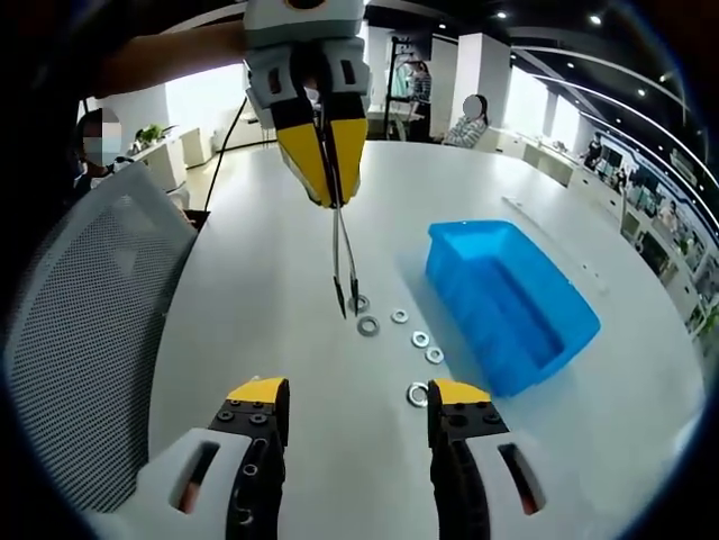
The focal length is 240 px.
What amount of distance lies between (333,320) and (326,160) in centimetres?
12.8

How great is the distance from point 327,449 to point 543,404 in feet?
0.572

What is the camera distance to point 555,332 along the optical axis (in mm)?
175

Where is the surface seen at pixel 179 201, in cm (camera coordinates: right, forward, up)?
(-77.9, 76.4, 31.2)

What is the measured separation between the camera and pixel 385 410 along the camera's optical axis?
142mm

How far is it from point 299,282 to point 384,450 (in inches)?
6.51

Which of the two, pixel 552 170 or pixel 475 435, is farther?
pixel 552 170

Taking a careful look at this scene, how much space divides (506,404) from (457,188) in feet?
1.353

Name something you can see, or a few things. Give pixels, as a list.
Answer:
- tweezers (336, 253)

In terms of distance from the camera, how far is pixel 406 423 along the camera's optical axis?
134mm

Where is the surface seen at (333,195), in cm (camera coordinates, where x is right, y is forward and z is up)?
(-1.4, 11.5, 4.0)

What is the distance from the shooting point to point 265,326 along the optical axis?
18.6 centimetres

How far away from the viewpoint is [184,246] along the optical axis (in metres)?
0.264

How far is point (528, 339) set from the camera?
179 mm

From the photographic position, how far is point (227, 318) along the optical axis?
188 millimetres

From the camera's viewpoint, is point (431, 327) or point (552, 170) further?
point (552, 170)

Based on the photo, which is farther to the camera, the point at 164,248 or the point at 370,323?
the point at 164,248

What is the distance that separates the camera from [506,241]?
24.3 cm
